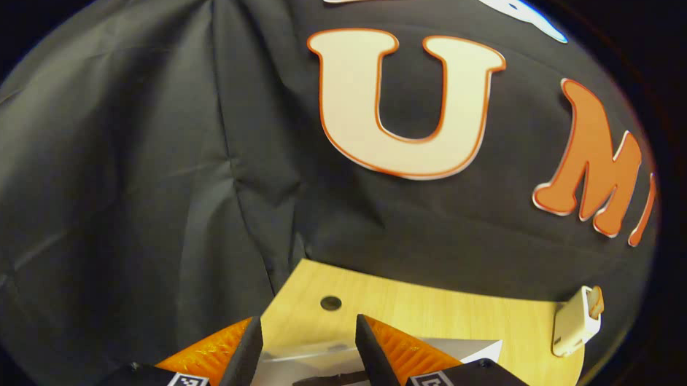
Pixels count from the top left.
[request] Say whether pixel x=288, y=113 sits closer to the lens than pixel x=460, y=220 does. True or false?
[reply] False
[request] Depth check: is pixel x=279, y=250 in front of pixel x=397, y=175 from the camera's point of view? True or false?
[reply] False
[request] Can you tell how far pixel x=127, y=330 is from the camera?
[reply] 304 mm
[request] How far is pixel x=495, y=278 from me, looking through this camera?
[reply] 467 mm
[request] For this image, determine the depth of pixel x=395, y=171.
[reply] 429 mm
